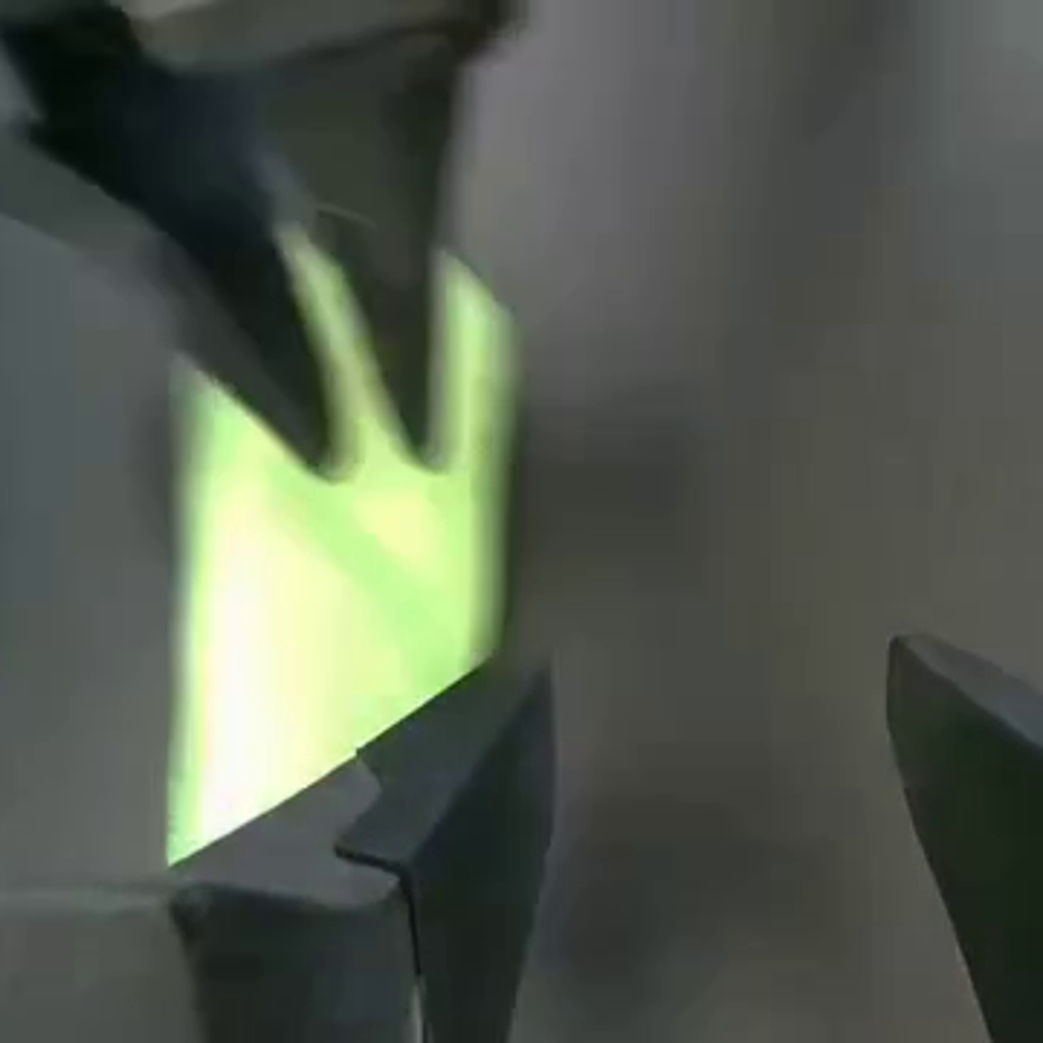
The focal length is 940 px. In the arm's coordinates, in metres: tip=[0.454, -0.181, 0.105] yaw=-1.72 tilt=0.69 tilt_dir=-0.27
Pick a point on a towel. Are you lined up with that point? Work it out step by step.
Towel: pixel (328, 580)
Going straight down, the gripper lands at: (636, 773)
Offset right in the image ≈ -0.068 m
Offset up in the image ≈ 0.038 m
Image right, in the arm's axes = (cos(yaw), sin(yaw)) = (cos(-1.72), sin(-1.72)) = (-0.149, -0.989)
Image up, in the arm's axes = (-sin(yaw), cos(yaw)) = (0.989, -0.149)
Move = offset right * image right + offset up * image up = -0.068 * (-0.149, -0.989) + 0.038 * (0.989, -0.149) = (0.048, 0.062) m
Target = tip + move = (0.454, -0.181) + (0.048, 0.062) = (0.502, -0.119) m
Distance to move = sqrt(0.048^2 + 0.062^2) = 0.078 m
Lined up (within 0.02 m)? 0.078 >= 0.02, so no
